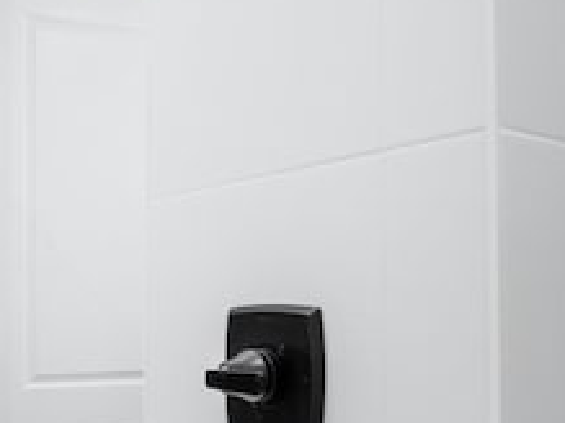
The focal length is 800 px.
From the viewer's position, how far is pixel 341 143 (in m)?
0.73

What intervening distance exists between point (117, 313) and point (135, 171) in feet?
0.85

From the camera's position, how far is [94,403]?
1.42 m

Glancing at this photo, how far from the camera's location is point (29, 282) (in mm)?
1603

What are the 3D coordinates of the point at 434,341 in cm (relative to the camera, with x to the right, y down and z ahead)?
(11, 10, 64)

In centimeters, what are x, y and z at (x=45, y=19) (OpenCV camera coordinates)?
(-48, -39, 159)

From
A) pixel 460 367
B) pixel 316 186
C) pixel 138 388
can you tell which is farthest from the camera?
pixel 138 388

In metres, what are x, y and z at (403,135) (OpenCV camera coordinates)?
(0.09, -0.06, 0.68)

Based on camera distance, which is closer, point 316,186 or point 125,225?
point 316,186

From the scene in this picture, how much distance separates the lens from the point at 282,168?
2.60 ft

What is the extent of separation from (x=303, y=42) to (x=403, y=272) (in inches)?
9.8

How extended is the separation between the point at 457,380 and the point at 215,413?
324mm

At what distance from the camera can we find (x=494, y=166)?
617 mm

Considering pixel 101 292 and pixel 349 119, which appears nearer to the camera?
pixel 349 119

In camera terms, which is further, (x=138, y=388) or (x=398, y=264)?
(x=138, y=388)

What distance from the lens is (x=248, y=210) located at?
2.71 feet

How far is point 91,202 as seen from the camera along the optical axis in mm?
1408

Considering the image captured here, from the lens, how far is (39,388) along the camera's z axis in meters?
1.58

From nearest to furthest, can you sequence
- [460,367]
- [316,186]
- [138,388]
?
[460,367] < [316,186] < [138,388]

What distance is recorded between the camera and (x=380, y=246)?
27.1 inches

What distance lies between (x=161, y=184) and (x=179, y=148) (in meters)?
0.06

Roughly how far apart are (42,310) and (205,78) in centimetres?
86

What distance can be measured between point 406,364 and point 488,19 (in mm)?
264
